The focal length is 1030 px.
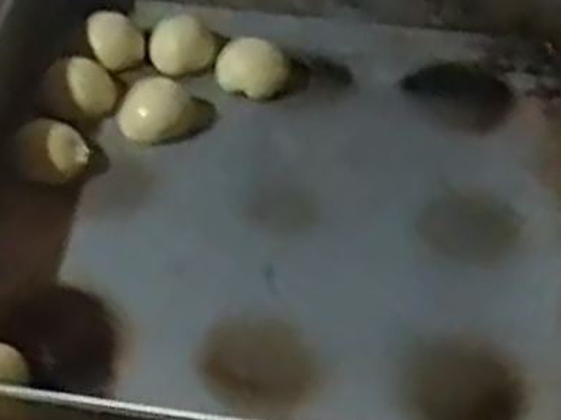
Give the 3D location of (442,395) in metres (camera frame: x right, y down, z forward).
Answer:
(0.094, 0.108, 0.604)

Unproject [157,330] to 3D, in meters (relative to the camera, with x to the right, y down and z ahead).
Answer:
(-0.075, 0.074, 0.626)

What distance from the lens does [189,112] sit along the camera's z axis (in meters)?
0.74

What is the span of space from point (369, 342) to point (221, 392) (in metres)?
0.09

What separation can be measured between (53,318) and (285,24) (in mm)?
317

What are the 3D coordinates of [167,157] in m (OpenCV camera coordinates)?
(-0.079, -0.037, 0.717)

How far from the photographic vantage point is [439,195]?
70.2cm

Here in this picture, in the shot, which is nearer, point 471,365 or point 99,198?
point 471,365

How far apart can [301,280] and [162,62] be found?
23.4 cm

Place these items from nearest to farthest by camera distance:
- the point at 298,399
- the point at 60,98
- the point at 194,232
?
the point at 298,399
the point at 194,232
the point at 60,98

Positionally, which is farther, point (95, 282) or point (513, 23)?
point (513, 23)

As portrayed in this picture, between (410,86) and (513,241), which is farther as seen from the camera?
(410,86)

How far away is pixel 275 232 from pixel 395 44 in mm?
216

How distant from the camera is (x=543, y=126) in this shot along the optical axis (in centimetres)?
75.4

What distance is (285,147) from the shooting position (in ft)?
2.37

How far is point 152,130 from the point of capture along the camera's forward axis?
28.63 inches

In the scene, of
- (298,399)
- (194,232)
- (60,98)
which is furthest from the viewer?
(60,98)

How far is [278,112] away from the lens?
0.75 metres

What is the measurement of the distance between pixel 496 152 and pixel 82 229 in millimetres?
298

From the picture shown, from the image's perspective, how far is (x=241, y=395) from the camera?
1.995 ft

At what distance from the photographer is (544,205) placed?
28.30 inches

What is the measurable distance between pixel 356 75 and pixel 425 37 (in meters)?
0.07

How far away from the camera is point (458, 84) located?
2.500 ft
